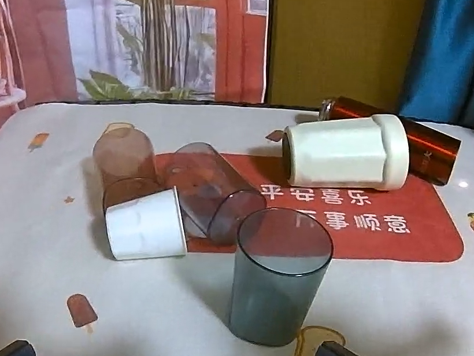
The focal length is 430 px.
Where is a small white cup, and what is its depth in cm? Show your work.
Location: (145, 223)
Endpoints: (106, 232), (182, 221)
Apparent span = √((182 - 106)² + (232 - 221)²) = 77 px
True span ≈ 6.8 cm
Distance from the camera = focal length · true span / apparent span = 430 · 6.8 / 77 = 38.0 cm
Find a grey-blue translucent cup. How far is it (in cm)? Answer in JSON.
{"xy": [276, 278], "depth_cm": 27.3}
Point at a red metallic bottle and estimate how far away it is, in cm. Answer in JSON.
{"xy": [425, 142], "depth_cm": 47.0}
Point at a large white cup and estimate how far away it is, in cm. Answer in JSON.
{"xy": [348, 151], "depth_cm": 43.4}
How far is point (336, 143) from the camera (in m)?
0.435
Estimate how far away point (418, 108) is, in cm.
62.2
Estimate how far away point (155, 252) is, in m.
0.386
